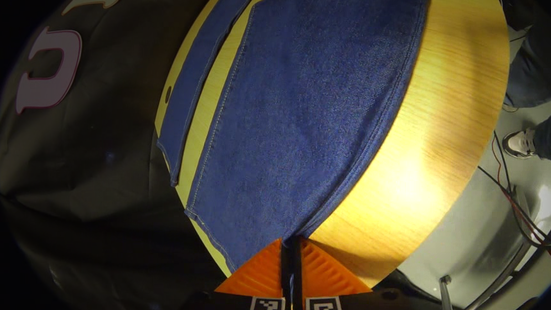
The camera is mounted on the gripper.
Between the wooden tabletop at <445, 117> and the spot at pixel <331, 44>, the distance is 9.2 cm.
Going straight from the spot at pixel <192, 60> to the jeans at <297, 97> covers 32.7 cm.
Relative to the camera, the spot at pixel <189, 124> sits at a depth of 31.6 cm.
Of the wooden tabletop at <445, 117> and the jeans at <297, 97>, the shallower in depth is the wooden tabletop.
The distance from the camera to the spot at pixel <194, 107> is 30.5 cm.
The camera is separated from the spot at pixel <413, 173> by 8.5 cm.
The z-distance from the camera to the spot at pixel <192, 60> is 35.2 cm.
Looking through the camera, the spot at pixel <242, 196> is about 18.7 cm away.
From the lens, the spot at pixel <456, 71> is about 6.4 cm away.
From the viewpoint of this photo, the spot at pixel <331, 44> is 12.0 cm away.
